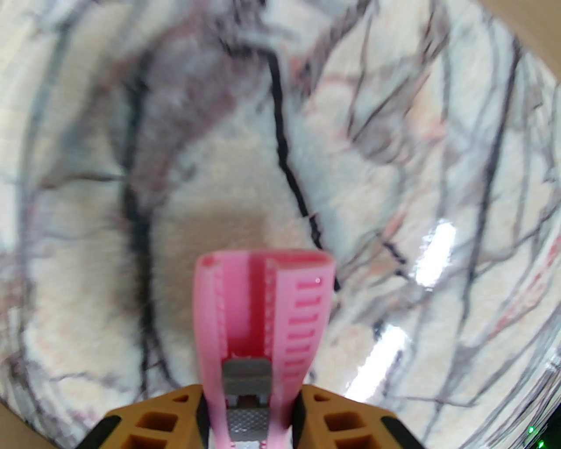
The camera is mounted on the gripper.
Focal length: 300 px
Query: How far back from the lens is the pink plastic utility knife at pixel (264, 302)?
Result: about 2.7 inches
Query: Estimate how far from the lens pixel (262, 274) is.
Result: about 2.7 inches
Query: Tell me the distance between the camera and pixel (457, 373).
Result: about 4.0 inches
Query: Is pixel (36, 129) at less than 9 inches from the camera? Answer yes or no.
Result: yes
Query: So how far away from us is pixel (171, 326) in this picture?
Result: about 4.3 inches
